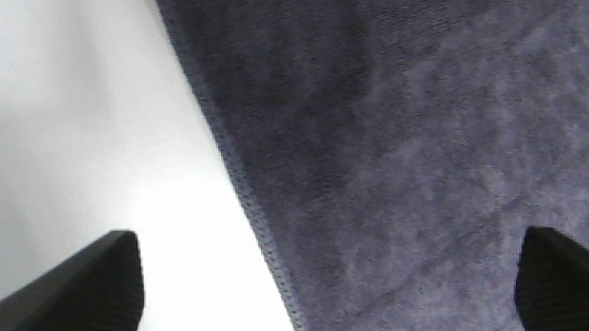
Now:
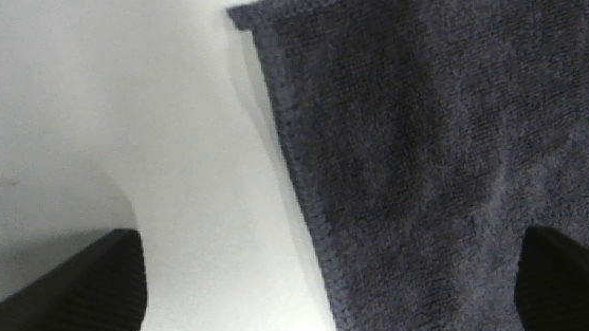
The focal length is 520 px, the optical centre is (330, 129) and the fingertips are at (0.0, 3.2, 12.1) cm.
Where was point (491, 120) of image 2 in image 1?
[361, 27]
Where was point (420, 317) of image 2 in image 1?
[311, 191]
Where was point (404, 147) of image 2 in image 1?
[281, 47]
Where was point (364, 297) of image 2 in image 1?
[257, 170]
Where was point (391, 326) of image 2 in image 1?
[285, 196]
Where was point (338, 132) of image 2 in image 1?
[219, 31]
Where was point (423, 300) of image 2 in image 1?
[313, 177]
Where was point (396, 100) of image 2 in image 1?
[269, 7]
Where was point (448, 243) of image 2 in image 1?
[331, 130]
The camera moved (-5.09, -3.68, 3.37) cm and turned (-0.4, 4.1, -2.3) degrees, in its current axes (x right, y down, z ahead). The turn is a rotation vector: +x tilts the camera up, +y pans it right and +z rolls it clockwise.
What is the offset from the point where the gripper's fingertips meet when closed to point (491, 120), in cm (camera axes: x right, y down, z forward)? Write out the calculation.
In image 1: (361, 27)
Lens distortion: small
With the camera's turn undone = (361, 27) rotated by (0.4, -4.1, 2.3) degrees = (328, 24)
Parallax in x = 328 − 491 = -163 px
Pixels from centre = 328 − 330 = -2 px
Depth = (focal length × move right − pixels from centre × move ahead) / parallax = (520 × (-5.09) − (-2) × 3.37) / (-163) = (-2646.8 − (-6.74)) / (-163) = -2640.06 / (-163) = 16.2 cm
Right of the camera = (x − centre x) × depth / focal length = (491 − 330) × 16.2 / 520 = 5.0 cm
Down from the camera = (y − centre y) × depth / focal length = (120 − 129) × 16.2 / 520 = -0.3 cm
Offset = (right, down, depth) − fingertips = (5.0, -0.3, 16.2) − (0.0, 3.2, 12.1) = (5.0, -3.5, 4.1) cm
Between the fingers? no
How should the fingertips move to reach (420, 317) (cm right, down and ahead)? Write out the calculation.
In image 1: (311, 191)
Lens distortion: small
With the camera's turn undone = (311, 191) rotated by (0.4, -4.1, 2.3) degrees = (271, 186)
Parallax in x = 271 − 420 = -149 px
Pixels from centre = 271 − 330 = -59 px
Depth = (focal length × move right − pixels from centre × move ahead) / parallax = (520 × (-5.09) − (-59) × 3.37) / (-149) = (-2646.8 − (-198.83)) / (-149) = -2447.97 / (-149) = 16.4 cm
Right of the camera = (x − centre x) × depth / focal length = (420 − 330) × 16.4 / 520 = 2.8 cm
Down from the camera = (y − centre y) × depth / focal length = (317 − 129) × 16.4 / 520 = 5.9 cm
Offset = (right, down, depth) − fingertips = (2.8, 5.9, 16.4) − (0.0, 3.2, 12.1) = (2.8, 2.7, 4.3) cm
Between the fingers? no
